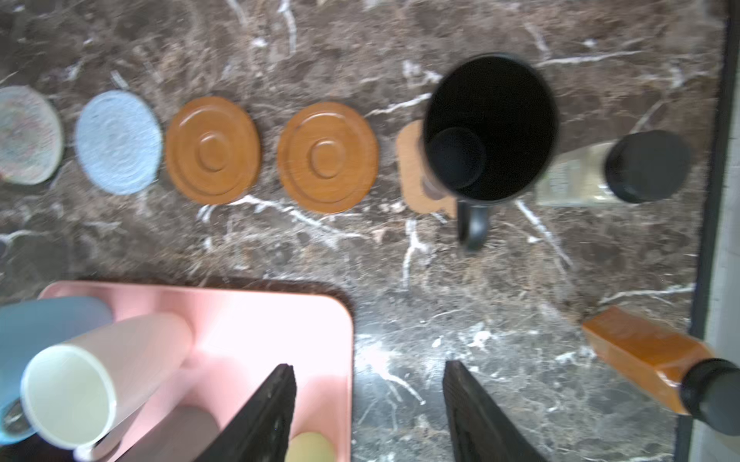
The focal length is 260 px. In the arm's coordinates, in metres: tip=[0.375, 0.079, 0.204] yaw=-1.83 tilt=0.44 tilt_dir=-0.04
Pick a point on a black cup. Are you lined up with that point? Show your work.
Black cup: at (489, 137)
Going straight down, the gripper lands at: (384, 270)
Gap right in the image: about 0.098 m
Gap up in the image: about 0.124 m
Image right, in the arm's axes = (cos(yaw), sin(yaw)) = (cos(-1.83), sin(-1.83)) = (-0.256, -0.967)
Image up, in the arm's axes = (-sin(yaw), cos(yaw)) = (0.967, -0.256)
Move = gap right * image right + gap up * image up = 0.098 * (-0.256, -0.967) + 0.124 * (0.967, -0.256) = (0.095, -0.127) m
Goal = tip + move = (0.375, 0.079) + (0.095, -0.127) = (0.470, -0.048) m
Length of the move = sqrt(0.095^2 + (-0.127)^2) = 0.159 m
Lined up (within 0.02 m)? 0.159 >= 0.02, so no
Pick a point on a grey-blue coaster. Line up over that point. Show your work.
Grey-blue coaster: at (116, 130)
Going straight down, the gripper lands at: (384, 270)
Gap right in the image: about -0.304 m
Gap up in the image: about 0.148 m
Image right, in the arm's axes = (cos(yaw), sin(yaw)) = (cos(-1.83), sin(-1.83)) = (-0.256, -0.967)
Image up, in the arm's axes = (-sin(yaw), cos(yaw)) = (0.967, -0.256)
Move = gap right * image right + gap up * image up = -0.304 * (-0.256, -0.967) + 0.148 * (0.967, -0.256) = (0.221, 0.256) m
Goal = tip + move = (0.375, 0.079) + (0.221, 0.256) = (0.596, 0.335) m
Length of the move = sqrt(0.221^2 + 0.256^2) = 0.338 m
Already lined up (within 0.02 m)? 0.338 >= 0.02, so no
